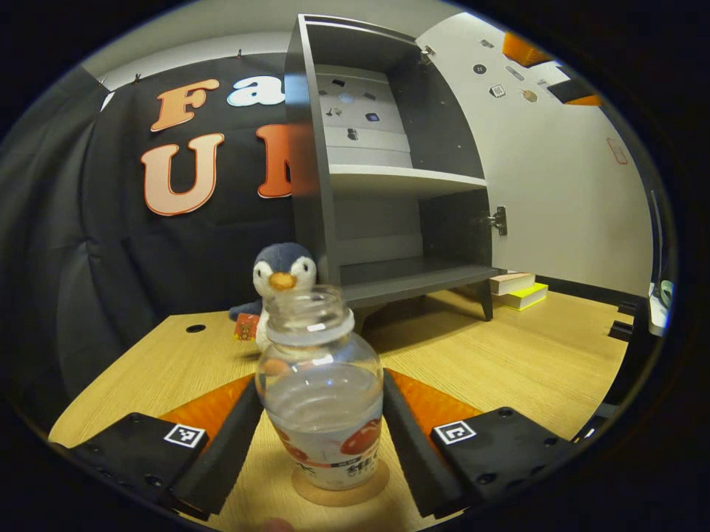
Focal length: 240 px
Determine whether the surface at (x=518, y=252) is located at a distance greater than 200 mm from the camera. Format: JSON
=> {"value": true}
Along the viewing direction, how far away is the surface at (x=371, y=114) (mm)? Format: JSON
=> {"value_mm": 573}
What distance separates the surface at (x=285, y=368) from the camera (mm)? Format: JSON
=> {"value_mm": 95}
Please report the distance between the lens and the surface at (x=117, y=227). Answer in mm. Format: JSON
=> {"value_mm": 479}
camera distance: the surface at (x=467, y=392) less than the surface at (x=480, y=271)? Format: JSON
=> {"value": true}
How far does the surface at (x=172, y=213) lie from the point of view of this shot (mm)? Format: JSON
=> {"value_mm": 545}
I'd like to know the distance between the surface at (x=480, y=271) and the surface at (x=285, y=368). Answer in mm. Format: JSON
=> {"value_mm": 428}
